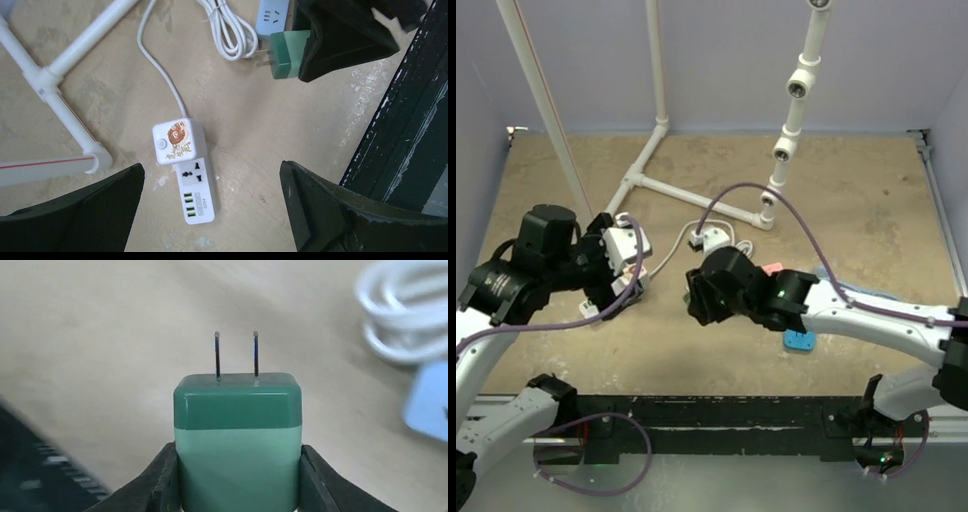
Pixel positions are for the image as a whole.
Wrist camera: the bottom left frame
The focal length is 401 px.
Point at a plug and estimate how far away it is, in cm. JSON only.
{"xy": [236, 444], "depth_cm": 12.6}
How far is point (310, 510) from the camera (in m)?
0.115
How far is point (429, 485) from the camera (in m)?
0.259
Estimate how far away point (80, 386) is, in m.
0.314
